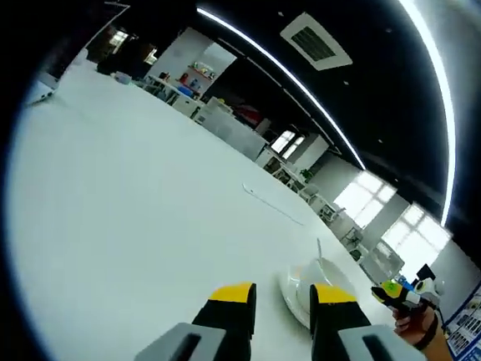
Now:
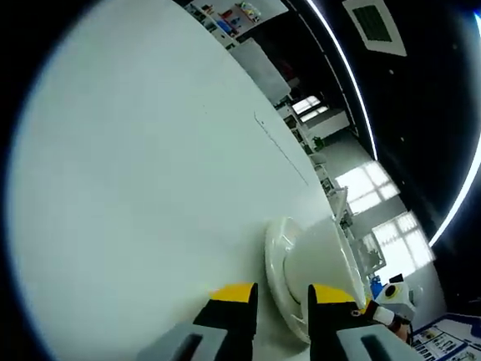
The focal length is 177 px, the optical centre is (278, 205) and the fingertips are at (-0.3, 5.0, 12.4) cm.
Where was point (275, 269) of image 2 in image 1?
[290, 299]
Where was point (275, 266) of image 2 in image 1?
[290, 298]
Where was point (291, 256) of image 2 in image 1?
[300, 289]
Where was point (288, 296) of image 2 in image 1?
[303, 312]
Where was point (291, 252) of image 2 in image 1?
[299, 286]
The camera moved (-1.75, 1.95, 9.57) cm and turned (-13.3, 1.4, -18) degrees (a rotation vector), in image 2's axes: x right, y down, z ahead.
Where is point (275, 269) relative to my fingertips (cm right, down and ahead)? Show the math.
In image 1: (290, 299)
Lens distortion: too large to triangulate
Depth ≈ 13.7 cm
Right of the camera ≈ -0.3 cm
Down from the camera ≈ 5.2 cm
From the fingertips = (right, down, depth) - fingertips = (-0.3, 5.2, 13.7) - (-0.3, 5.0, 12.4) = (0.0, 0.2, 1.3) cm
Between the fingers? maybe
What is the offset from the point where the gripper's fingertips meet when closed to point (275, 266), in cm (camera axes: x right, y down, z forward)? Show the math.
In image 1: (290, 298)
Lens distortion: too large to triangulate
Depth ≈ 13.9 cm
Right of the camera ≈ -0.3 cm
Down from the camera ≈ 5.1 cm
From the fingertips = (right, down, depth) - fingertips = (-0.3, 5.1, 13.9) - (-0.3, 5.0, 12.4) = (0.0, 0.1, 1.5) cm
Between the fingers? maybe
